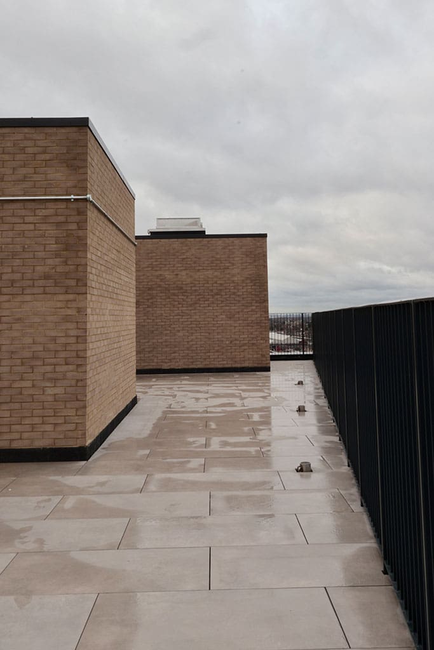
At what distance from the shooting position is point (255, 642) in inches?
109

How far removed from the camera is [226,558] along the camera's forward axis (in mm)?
3795

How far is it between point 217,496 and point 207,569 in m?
1.61

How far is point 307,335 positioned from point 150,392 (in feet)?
42.1

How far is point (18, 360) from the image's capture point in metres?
6.83

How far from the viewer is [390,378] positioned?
11.1ft

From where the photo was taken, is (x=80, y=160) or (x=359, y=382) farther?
(x=80, y=160)

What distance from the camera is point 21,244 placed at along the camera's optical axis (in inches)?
271

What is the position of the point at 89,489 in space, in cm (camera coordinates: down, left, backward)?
(198, 153, -557)

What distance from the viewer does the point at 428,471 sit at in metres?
2.42

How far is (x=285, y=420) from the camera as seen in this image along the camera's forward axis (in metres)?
9.26

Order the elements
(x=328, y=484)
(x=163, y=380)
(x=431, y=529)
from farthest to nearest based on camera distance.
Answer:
(x=163, y=380)
(x=328, y=484)
(x=431, y=529)

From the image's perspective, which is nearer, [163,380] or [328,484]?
[328,484]

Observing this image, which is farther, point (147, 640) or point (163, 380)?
point (163, 380)

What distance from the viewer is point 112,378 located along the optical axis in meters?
8.77

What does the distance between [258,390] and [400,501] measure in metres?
10.6

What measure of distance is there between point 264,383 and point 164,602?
1221 cm

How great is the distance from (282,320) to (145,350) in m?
8.32

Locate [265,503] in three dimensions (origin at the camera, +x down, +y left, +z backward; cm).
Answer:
(194, -53, -502)

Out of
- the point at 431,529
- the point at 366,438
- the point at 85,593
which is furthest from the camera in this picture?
the point at 366,438

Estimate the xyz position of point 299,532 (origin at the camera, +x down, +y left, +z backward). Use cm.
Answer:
(192, -76, -426)

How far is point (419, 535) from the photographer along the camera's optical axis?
264 centimetres

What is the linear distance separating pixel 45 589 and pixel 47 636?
58 cm
